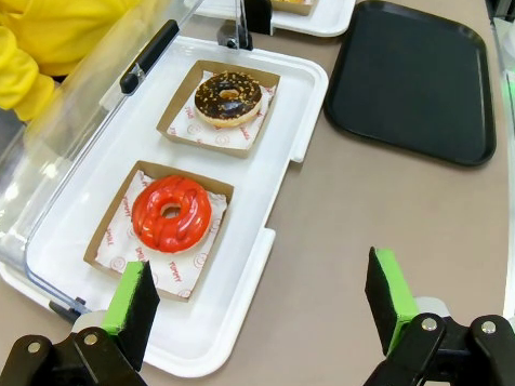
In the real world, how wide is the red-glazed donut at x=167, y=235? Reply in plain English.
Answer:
For the red-glazed donut at x=167, y=235, the width is 8.9 cm.
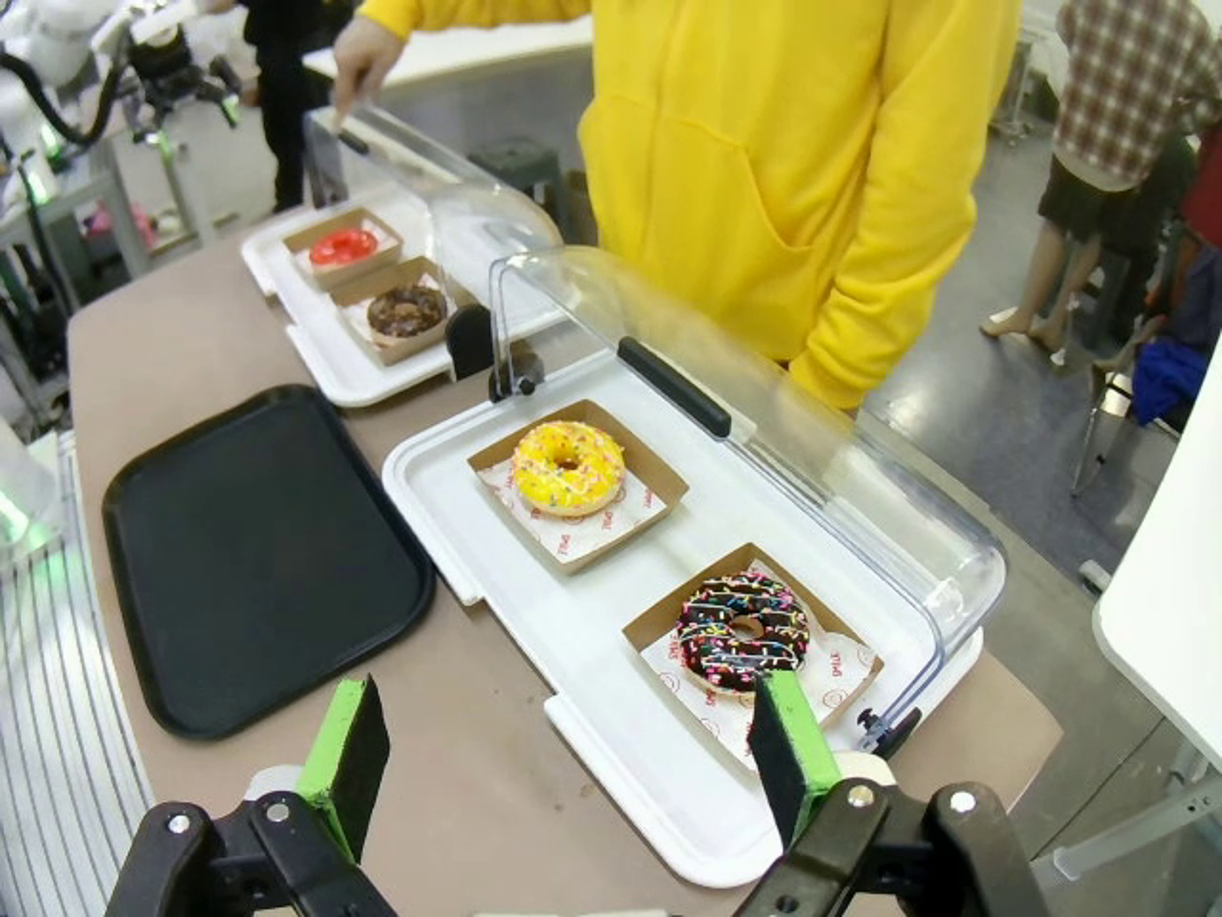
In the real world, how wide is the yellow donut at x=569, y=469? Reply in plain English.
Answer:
For the yellow donut at x=569, y=469, the width is 9.4 cm.
